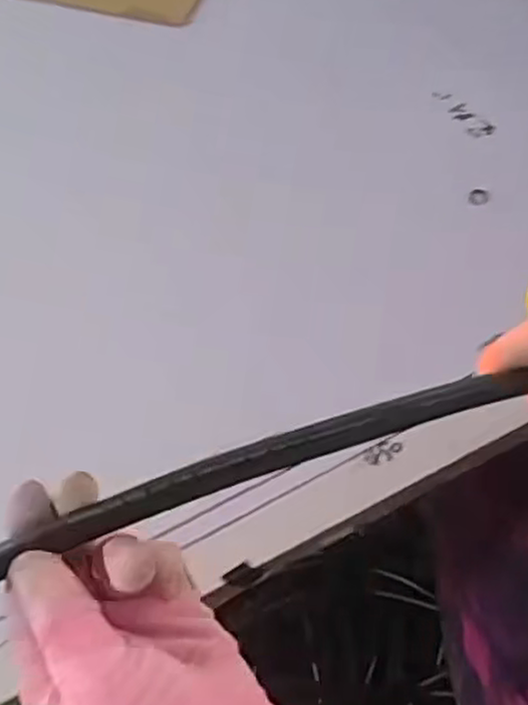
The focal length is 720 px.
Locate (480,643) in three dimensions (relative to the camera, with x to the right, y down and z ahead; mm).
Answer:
(142, 190, 479)

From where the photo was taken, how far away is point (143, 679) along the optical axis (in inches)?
10.41

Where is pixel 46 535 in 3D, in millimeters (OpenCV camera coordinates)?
(-86, 72, 291)

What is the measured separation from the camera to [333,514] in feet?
1.348

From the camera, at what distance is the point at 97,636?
0.267 meters

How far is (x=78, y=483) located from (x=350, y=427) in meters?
0.115

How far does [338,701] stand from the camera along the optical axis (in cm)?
68.6

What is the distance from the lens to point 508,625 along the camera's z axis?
1.567 feet

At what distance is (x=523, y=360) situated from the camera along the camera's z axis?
0.351 m

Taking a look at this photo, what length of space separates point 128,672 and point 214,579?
5.09 inches

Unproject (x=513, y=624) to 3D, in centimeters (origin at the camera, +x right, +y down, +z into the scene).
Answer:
(16.4, 17.7, 47.7)

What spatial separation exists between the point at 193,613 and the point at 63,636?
0.200ft

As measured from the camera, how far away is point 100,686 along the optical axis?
0.856ft

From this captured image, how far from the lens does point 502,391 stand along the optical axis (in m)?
0.344

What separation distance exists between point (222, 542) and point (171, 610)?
0.088m

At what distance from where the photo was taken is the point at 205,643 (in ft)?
0.987
